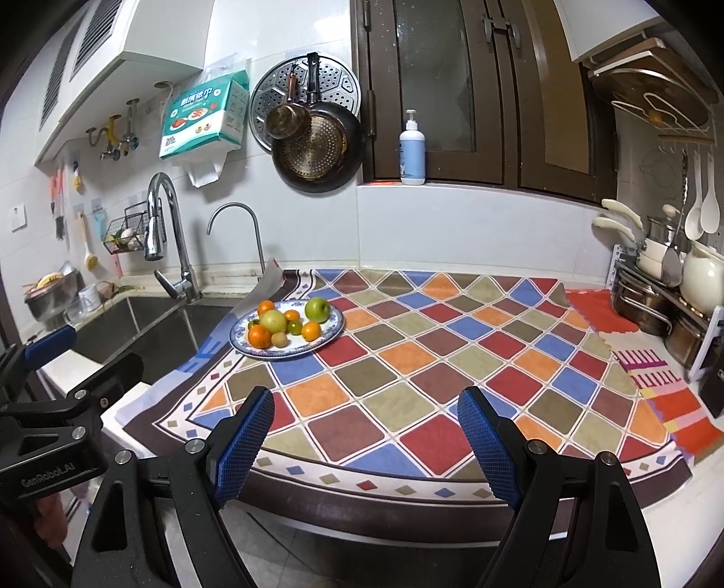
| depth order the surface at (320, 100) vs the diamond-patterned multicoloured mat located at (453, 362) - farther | the surface at (320, 100) |
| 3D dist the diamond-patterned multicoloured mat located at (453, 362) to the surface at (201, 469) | 40 centimeters |
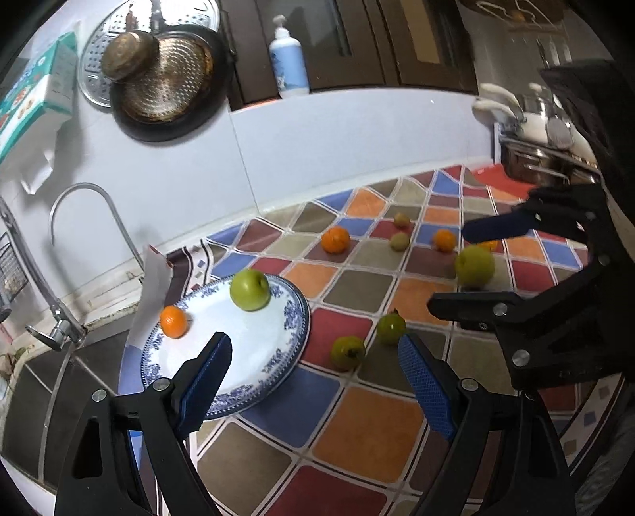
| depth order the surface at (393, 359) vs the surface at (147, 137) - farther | the surface at (147, 137) |
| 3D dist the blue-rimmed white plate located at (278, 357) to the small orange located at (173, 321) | 15 centimeters |
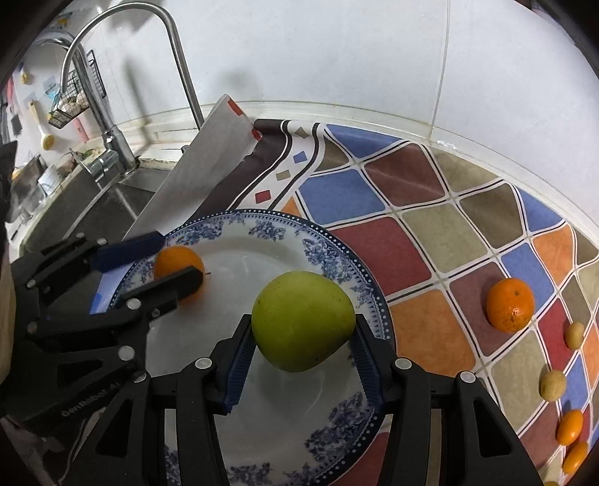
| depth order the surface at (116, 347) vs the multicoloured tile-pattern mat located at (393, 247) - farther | the multicoloured tile-pattern mat located at (393, 247) |
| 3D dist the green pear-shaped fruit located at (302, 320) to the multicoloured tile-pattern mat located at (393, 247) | 12 centimeters |
